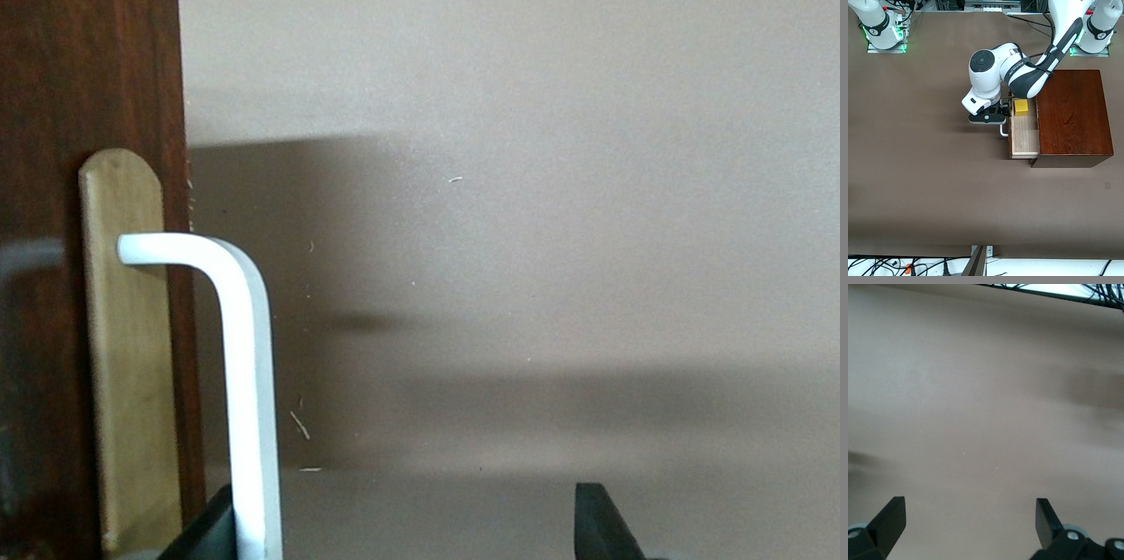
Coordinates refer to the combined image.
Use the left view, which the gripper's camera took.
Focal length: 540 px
**Question:** how far sideways is the bar at (251, 412) from the tool tip
Report lengths in cm.
**Answer:** 3.8 centimeters to the left

**Question:** In the eye-in-hand camera, how far vertically is the bar at (251, 412) from the gripper's approach line in cm?
**Answer:** 3.6 centimeters up

**Question:** Estimate depth: the bar at (251, 412). Report lengths in cm.
**Answer:** 13.1 centimeters

